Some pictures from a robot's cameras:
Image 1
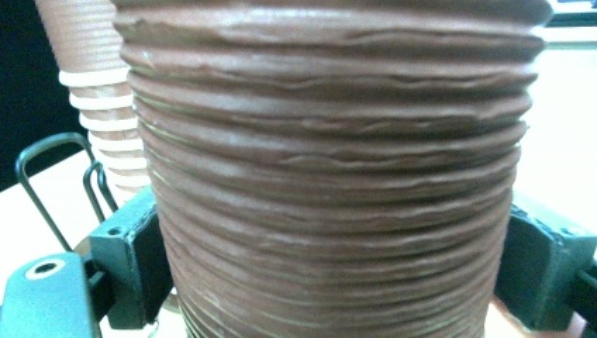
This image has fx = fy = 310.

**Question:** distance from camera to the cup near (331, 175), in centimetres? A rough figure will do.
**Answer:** about 4 centimeters

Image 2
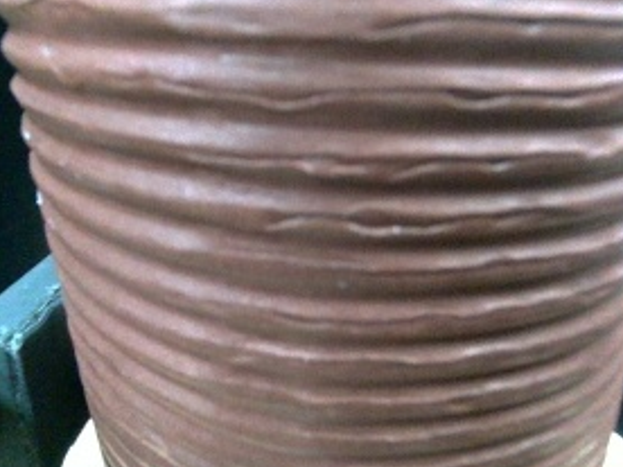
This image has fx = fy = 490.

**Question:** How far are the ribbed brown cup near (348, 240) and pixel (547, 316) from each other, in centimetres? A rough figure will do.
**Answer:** about 2 centimeters

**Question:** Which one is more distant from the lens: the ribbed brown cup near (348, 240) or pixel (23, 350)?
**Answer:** pixel (23, 350)

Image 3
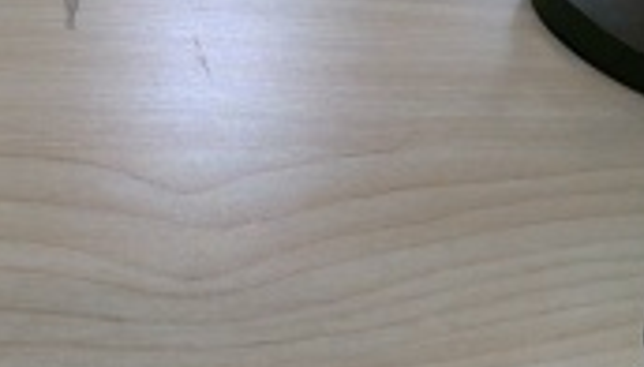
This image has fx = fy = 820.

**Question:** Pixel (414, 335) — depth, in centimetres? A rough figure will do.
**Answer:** about 17 centimeters

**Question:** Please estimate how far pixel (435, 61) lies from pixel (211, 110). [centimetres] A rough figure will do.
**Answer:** about 8 centimeters

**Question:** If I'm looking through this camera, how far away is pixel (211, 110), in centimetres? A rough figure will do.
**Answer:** about 21 centimeters

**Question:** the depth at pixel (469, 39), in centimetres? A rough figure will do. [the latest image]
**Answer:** about 27 centimeters

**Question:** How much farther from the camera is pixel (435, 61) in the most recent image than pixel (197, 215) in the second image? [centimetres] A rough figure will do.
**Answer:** 21 centimeters

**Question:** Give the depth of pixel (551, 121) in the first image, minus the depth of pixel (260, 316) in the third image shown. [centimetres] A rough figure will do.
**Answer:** 44 centimeters

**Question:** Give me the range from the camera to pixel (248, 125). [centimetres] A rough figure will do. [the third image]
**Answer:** about 20 centimeters

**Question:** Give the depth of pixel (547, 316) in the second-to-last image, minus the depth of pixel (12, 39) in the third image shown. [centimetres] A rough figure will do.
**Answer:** -16 centimeters

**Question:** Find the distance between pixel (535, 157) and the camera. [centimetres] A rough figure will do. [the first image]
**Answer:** about 47 centimeters

